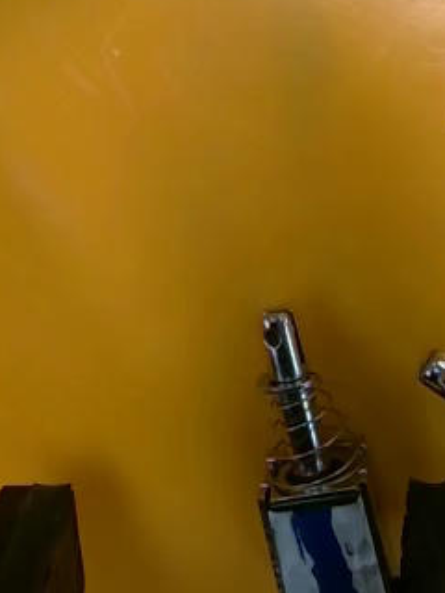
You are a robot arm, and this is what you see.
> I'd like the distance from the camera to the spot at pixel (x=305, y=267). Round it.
10 cm.
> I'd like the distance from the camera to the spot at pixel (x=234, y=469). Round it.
12 cm.
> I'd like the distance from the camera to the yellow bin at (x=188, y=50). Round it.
10 cm.
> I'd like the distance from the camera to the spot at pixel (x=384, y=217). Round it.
10 cm.
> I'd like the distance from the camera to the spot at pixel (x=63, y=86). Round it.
10 cm.
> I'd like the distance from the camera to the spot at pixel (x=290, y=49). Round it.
10 cm.
